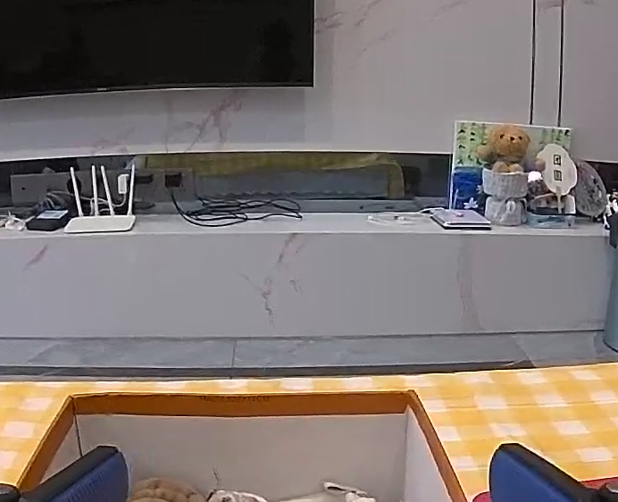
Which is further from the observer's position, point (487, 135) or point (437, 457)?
point (487, 135)

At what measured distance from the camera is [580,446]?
0.533 metres

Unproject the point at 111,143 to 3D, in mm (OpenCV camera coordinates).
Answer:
(-607, -337, 1987)

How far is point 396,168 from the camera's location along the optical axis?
81.19 inches

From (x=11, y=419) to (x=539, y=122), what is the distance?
1.875 meters

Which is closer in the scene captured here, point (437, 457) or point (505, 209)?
point (437, 457)

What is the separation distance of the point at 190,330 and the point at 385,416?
4.965 ft

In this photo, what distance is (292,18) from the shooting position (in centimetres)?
182.8

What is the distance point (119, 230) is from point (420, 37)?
1056mm

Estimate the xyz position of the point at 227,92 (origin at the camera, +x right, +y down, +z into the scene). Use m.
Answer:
(-0.244, -0.477, 1.965)

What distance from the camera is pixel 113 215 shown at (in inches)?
76.98

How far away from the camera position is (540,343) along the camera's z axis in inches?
72.46

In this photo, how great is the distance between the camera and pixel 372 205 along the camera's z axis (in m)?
2.070

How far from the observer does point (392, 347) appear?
71.61 inches

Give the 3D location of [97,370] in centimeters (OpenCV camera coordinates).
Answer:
(-54.7, 30.3, 165.4)

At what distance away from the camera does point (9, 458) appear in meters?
0.506

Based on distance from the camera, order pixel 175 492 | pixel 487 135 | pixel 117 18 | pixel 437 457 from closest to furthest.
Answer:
pixel 437 457
pixel 175 492
pixel 117 18
pixel 487 135

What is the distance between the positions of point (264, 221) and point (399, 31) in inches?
27.80

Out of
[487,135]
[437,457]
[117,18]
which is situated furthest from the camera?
[487,135]

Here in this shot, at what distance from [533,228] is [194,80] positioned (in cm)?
106.6

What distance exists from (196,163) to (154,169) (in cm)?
13.2

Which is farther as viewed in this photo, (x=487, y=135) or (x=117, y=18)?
(x=487, y=135)

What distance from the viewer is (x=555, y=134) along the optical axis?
2.040 m
